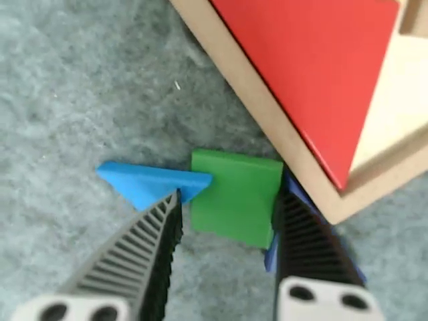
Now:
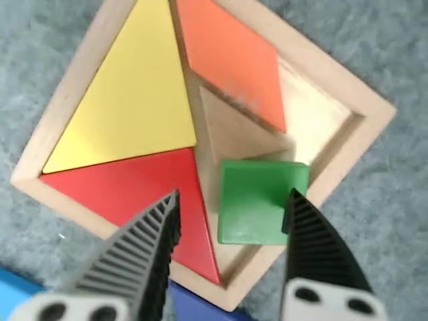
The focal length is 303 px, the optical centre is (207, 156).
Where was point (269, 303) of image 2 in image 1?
[363, 228]
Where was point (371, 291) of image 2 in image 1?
on the gripper
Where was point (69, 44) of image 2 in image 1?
out of view
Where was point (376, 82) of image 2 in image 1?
out of view
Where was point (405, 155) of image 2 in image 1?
out of view
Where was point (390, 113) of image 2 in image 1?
out of view
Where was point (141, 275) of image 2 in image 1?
on the gripper
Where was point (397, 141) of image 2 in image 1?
out of view
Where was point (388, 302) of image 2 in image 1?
out of view
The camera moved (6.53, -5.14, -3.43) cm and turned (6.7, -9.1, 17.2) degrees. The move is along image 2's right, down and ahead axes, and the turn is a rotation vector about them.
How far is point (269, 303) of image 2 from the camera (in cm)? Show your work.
Match in image 1: (363, 228)
Lens distortion: small
Without the rotation = (363, 228) rotated by (-6.7, 9.1, -17.2) degrees = (458, 211)
Shift in x = 458 − 269 = 189 px
Pixels from centre = 458 − 207 = 251 px
Depth = (focal length × move right − pixels from centre × move ahead) ÷ shift = (303 × 6.53 − 251 × (-3.43)) ÷ 189 = (1978.59 − (-860.93)) ÷ 189 = 2839.52 ÷ 189 = 15.0 cm
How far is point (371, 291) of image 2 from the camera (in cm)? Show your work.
Match in image 1: it moves with the camera, so can't triangulate
Estimated depth ≈ 7.4 cm
